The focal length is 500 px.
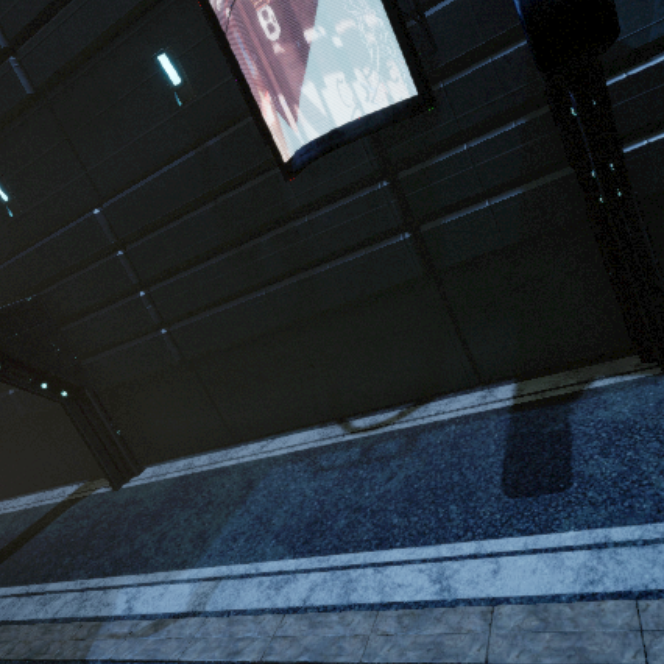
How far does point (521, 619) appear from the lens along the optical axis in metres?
4.47

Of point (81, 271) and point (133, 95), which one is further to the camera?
point (81, 271)

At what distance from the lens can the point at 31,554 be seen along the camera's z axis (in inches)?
456

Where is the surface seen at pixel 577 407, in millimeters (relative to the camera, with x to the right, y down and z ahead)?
(3539, 1066, 6921)

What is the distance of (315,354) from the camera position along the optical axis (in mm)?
10061

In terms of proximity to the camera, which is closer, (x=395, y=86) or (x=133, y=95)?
(x=395, y=86)

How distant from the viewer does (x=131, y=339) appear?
1196 centimetres

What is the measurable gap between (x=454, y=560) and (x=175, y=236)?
25.1 feet

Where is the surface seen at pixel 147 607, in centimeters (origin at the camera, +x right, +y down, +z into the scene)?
(-255, 385, 765)

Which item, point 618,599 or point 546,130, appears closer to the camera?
point 618,599

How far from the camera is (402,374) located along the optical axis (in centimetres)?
944

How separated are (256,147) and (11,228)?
701 cm

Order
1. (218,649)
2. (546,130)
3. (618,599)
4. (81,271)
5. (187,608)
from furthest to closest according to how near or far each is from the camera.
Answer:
(81,271), (187,608), (546,130), (218,649), (618,599)

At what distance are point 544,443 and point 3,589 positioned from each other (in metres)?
10.4

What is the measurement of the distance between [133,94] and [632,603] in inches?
413

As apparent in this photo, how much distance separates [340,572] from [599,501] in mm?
3114

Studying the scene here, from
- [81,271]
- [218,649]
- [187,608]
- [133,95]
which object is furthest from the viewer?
[81,271]

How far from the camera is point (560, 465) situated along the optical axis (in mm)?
6031

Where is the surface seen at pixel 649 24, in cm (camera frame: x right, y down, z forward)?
(400, -388, 566)

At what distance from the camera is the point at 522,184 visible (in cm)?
717

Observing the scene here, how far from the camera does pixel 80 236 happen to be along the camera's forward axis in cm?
1101

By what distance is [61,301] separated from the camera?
1207 cm

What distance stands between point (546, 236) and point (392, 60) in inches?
140
